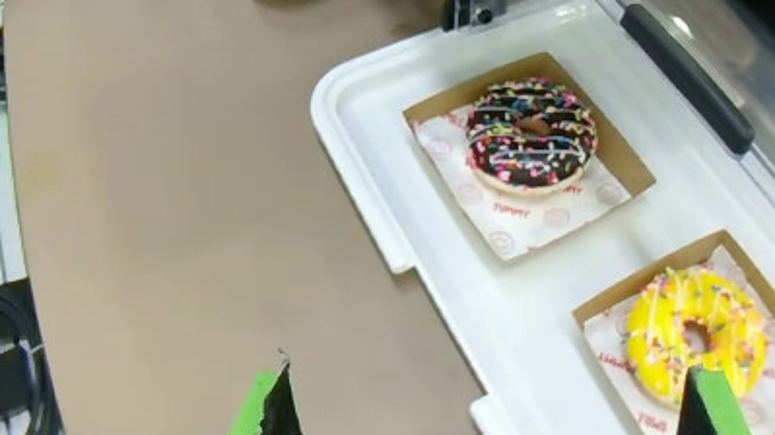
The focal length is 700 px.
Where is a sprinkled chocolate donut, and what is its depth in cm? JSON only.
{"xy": [533, 138], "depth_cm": 48.8}
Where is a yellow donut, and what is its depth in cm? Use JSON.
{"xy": [692, 301], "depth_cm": 42.7}
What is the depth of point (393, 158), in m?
0.510
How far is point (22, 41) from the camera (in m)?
0.581
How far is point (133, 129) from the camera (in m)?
0.531
